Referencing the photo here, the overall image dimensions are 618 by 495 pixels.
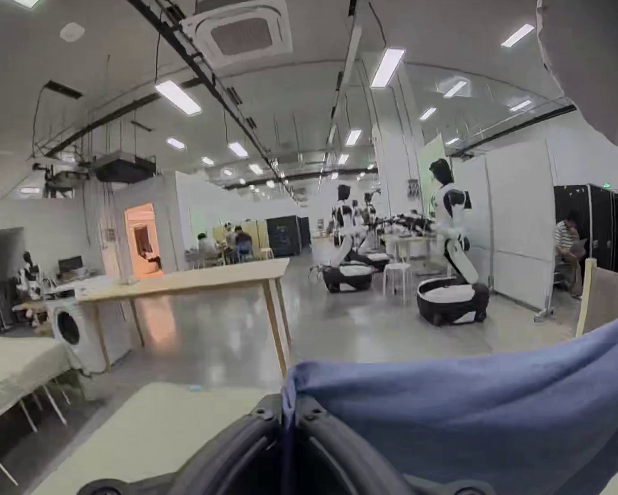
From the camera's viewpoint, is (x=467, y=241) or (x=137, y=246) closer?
(x=467, y=241)

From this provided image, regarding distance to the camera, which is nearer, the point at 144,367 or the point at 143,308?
the point at 144,367

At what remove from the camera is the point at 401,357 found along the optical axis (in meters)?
1.752

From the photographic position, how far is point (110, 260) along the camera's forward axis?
589.7 centimetres

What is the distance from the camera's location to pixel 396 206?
5546 millimetres

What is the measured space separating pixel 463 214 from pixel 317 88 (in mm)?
6113

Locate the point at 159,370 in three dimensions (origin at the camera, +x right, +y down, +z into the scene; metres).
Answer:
(-1.312, 1.046, 1.781)

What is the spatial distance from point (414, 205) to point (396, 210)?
449 millimetres

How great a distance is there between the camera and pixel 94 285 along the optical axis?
167.6 centimetres

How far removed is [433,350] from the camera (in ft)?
5.780

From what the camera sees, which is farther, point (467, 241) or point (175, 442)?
point (467, 241)

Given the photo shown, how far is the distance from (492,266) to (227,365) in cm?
329.4

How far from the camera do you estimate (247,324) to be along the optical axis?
2.873 metres

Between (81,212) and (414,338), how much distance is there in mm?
8554

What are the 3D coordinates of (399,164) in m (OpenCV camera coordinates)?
(2.069, -1.929, 5.465)

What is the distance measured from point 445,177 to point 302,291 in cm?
276.5

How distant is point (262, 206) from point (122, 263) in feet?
15.704

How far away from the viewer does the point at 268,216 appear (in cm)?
798.8

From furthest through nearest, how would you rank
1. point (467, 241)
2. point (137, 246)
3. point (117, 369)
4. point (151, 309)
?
point (137, 246) → point (151, 309) → point (467, 241) → point (117, 369)

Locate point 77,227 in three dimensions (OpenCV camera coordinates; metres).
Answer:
(-6.579, -0.891, 5.274)

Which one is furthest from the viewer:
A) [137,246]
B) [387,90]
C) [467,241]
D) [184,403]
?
[137,246]

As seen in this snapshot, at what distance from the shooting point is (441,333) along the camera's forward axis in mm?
1999

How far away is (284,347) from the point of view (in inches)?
84.83
